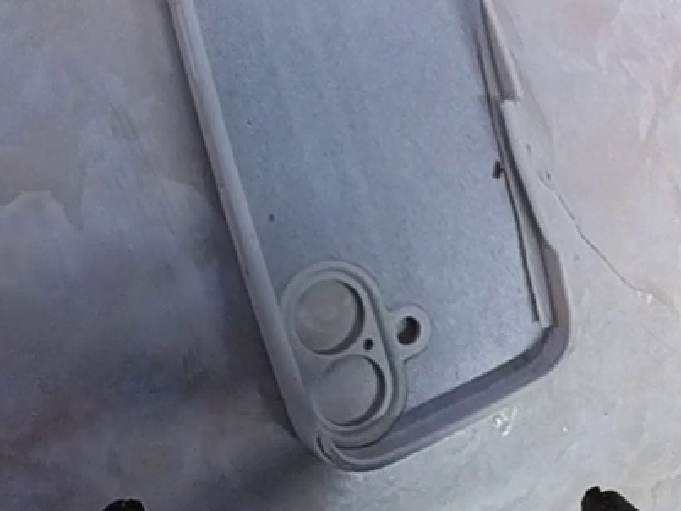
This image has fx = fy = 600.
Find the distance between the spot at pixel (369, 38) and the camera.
13.8 cm
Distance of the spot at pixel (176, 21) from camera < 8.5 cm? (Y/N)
N
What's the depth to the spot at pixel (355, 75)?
13.6 cm
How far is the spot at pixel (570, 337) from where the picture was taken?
15.7 cm
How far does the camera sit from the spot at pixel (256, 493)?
12.4 cm
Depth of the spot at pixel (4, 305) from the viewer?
10.7 cm
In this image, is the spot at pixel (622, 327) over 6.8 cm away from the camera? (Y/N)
Y
